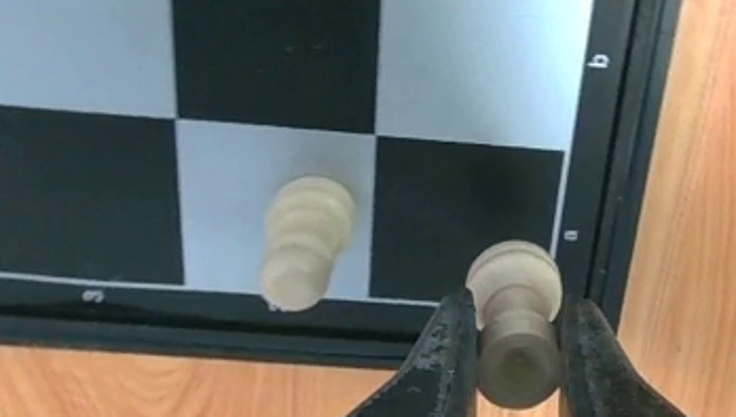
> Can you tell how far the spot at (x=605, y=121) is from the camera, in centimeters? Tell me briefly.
Seen from the camera, the spot at (x=605, y=121) lies at a depth of 16.4 cm.
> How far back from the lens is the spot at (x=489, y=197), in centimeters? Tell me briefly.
From the lens, the spot at (x=489, y=197) is about 17.3 cm away.
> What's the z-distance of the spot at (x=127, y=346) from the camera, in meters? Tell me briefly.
In this image, the depth of the spot at (x=127, y=346) is roughly 0.194 m.
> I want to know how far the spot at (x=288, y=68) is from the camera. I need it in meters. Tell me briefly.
In this image, the depth of the spot at (x=288, y=68) is roughly 0.165 m.
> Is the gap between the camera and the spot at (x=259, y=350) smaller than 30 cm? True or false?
True
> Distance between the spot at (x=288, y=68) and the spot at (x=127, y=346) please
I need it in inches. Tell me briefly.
The distance of the spot at (x=288, y=68) from the spot at (x=127, y=346) is about 2.7 in.
